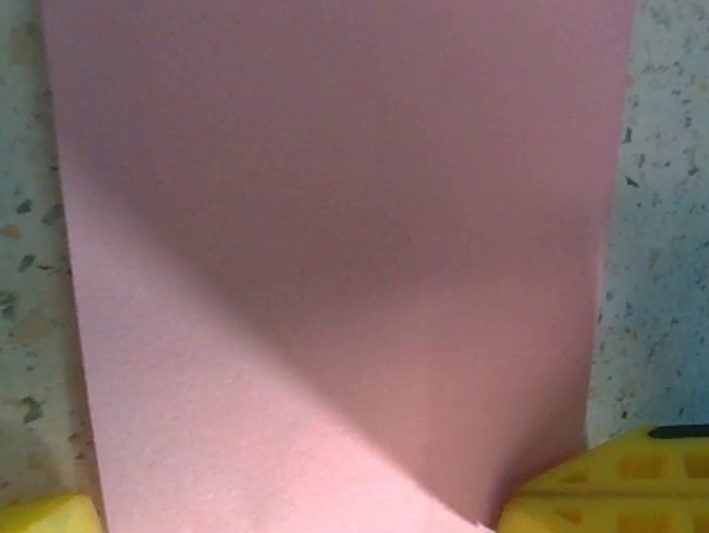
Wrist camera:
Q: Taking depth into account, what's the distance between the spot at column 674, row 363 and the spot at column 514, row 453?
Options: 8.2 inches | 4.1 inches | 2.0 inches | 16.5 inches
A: 2.0 inches
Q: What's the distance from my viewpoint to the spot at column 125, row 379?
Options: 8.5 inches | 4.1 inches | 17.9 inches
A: 4.1 inches
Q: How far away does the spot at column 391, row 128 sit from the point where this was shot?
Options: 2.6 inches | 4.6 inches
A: 4.6 inches
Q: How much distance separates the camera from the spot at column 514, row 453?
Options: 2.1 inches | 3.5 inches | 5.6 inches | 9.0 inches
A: 5.6 inches
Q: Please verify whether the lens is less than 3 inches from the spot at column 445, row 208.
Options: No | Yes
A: No
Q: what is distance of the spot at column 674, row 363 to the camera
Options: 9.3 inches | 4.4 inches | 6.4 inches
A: 6.4 inches
